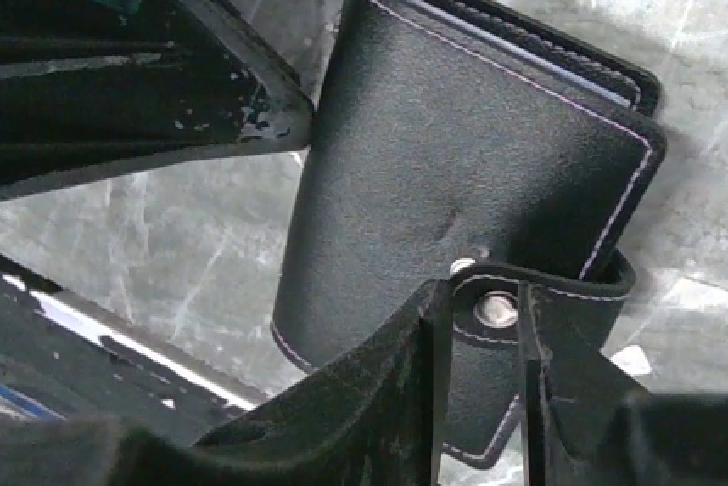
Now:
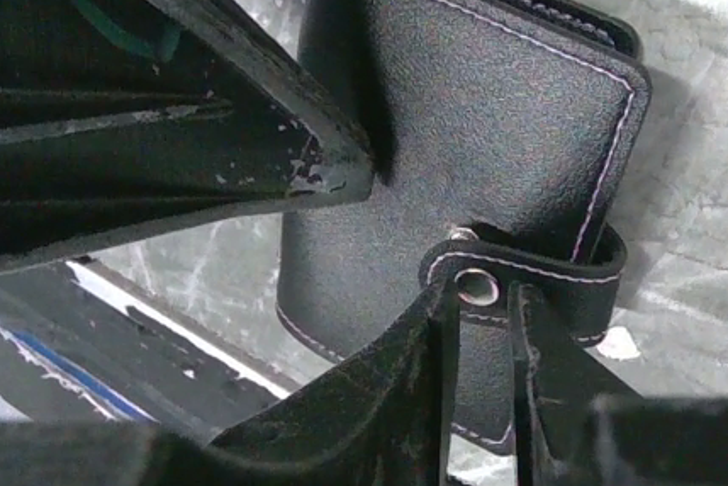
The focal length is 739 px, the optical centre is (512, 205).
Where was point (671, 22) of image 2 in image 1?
[700, 77]
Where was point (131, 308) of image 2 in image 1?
[105, 338]
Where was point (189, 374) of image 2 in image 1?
[168, 404]
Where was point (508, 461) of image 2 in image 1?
[514, 472]
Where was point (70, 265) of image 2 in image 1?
[34, 293]
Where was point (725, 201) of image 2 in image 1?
out of view
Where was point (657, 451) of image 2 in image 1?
on the gripper
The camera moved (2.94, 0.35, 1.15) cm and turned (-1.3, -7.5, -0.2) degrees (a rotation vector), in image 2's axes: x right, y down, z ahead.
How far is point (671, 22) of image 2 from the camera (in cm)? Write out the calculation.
Match in image 1: (700, 77)
Lens distortion: small
Corrected for the turn = (700, 77) rotated by (1.3, 7.5, 0.2) degrees = (809, 54)
Disparity in x = 809 - 671 = 138 px
Pixels from centre = 809 - 512 = 297 px
Depth = (focal length × move right - pixels from centre × move ahead) / disparity = (739 × 2.94 - 297 × 1.15) / 138 = (2172.66 - 341.55) / 138 = 1831.11 / 138 = 13.3 cm
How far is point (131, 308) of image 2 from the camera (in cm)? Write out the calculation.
Match in image 1: (105, 338)
Lens distortion: small
Corrected for the turn = (105, 338) rotated by (1.3, 7.5, 0.2) degrees = (224, 312)
Disparity in x = 224 - 131 = 93 px
Pixels from centre = 224 - 512 = -288 px
Depth = (focal length × move right - pixels from centre × move ahead) / disparity = (739 × 2.94 - (-288) × 1.15) / 93 = (2172.66 - (-331.2)) / 93 = 2503.86 / 93 = 26.9 cm
